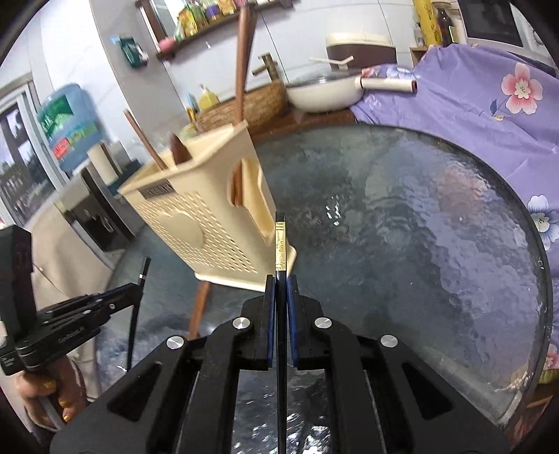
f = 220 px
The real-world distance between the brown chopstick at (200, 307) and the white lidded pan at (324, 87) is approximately 65.0 centimetres.
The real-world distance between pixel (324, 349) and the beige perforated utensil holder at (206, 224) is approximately 12.9 centimetres.
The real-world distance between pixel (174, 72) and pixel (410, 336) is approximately 136.2 centimetres.
